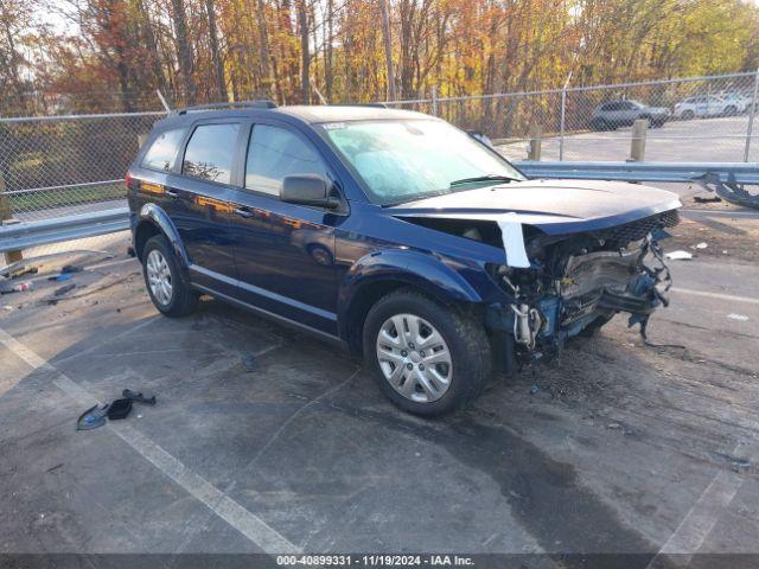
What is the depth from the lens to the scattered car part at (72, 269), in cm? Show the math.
Edges: (61, 270), (83, 268)
True size across the view ≈ 30.2 cm
Apparent size = √((83 - 61)² + (270 - 268)²) = 22 px
Focal length ≈ 590 px
Depth = focal length · true size / apparent size = 590 · 30.2 / 22 = 809.9 cm
